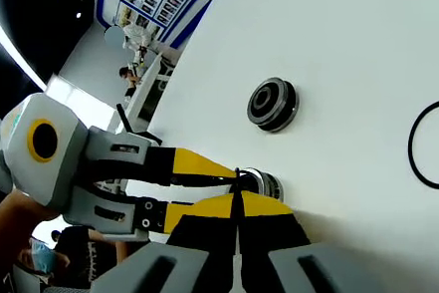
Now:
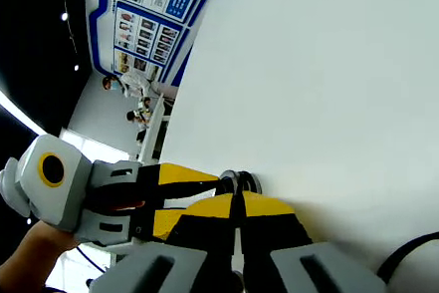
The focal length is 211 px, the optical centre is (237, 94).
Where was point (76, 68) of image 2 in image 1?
[78, 15]
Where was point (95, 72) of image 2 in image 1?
[95, 22]
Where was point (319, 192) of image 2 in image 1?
[356, 88]
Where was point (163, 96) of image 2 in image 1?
[161, 55]
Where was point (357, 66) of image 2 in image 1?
[384, 13]
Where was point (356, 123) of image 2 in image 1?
[384, 43]
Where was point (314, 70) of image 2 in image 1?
[350, 15]
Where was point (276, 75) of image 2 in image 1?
[314, 19]
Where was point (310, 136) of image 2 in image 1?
[347, 53]
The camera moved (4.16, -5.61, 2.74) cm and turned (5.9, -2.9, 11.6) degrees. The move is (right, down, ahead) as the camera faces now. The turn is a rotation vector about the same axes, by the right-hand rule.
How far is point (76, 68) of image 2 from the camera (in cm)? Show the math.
Match in image 1: (78, 15)
Lens distortion: too large to triangulate
Depth ≈ 306.6 cm
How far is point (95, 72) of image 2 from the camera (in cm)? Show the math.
Match in image 1: (95, 22)
Lens distortion: too large to triangulate
Depth ≈ 383.4 cm
